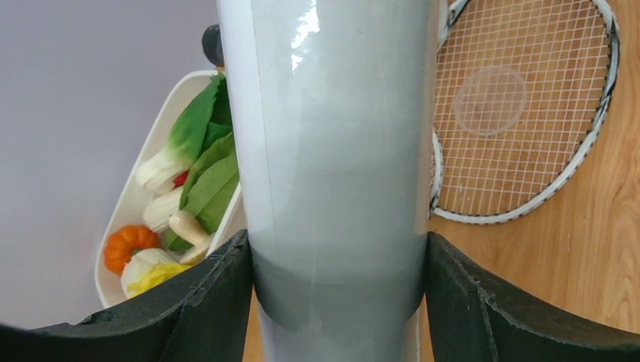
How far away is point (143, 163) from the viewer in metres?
0.639

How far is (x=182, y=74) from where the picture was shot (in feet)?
2.411

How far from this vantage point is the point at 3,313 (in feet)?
1.812

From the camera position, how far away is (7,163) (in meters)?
0.557

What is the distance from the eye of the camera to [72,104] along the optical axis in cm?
61.2

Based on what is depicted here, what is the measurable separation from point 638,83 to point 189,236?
49.2 cm

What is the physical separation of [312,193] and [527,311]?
5.7 cm

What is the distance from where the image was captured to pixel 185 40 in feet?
2.422

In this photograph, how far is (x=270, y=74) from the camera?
0.333 feet

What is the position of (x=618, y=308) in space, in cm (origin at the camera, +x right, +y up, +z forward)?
(20.6, -8.8, 26.3)

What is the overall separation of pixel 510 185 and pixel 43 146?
0.602m

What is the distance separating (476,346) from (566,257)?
0.842 ft

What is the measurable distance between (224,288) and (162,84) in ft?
2.220

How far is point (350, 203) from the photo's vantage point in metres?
0.106

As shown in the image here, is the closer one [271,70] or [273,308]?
[271,70]

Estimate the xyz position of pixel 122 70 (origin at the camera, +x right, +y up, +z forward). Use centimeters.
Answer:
(-30.9, 17.4, 66.1)

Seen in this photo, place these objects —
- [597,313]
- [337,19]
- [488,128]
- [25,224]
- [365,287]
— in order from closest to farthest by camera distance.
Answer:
[337,19] → [365,287] → [597,313] → [488,128] → [25,224]

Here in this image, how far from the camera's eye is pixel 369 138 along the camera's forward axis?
0.102 m

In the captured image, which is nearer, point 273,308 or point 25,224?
point 273,308

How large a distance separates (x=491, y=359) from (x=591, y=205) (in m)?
0.275

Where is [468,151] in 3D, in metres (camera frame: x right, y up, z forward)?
(0.139, 0.027, 0.371)

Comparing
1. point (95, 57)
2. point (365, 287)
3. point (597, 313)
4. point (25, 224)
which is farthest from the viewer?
point (95, 57)

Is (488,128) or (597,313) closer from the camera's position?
(597,313)
